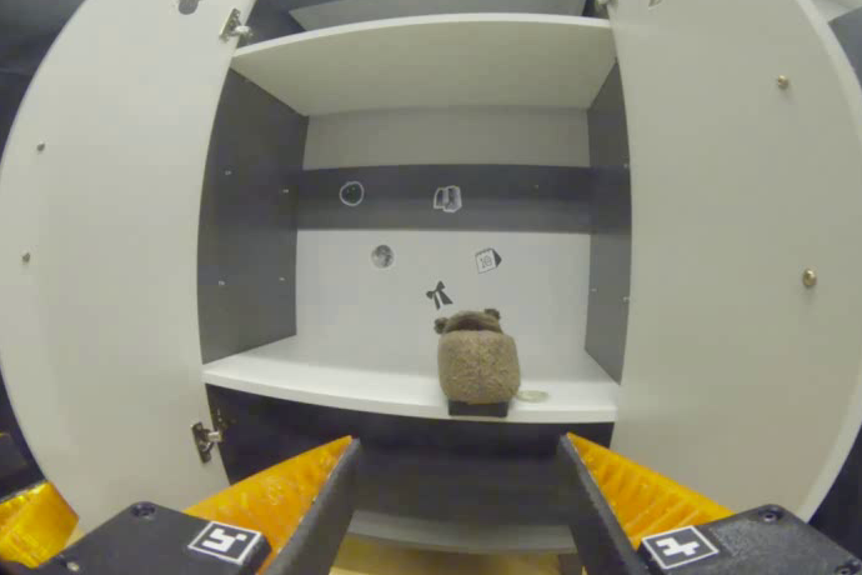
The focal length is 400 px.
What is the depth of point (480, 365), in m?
0.32
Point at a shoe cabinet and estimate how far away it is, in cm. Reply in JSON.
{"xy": [434, 63], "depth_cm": 44.9}
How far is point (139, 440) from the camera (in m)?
0.27
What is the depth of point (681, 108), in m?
0.21
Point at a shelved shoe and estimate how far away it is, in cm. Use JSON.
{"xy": [477, 363], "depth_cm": 31.9}
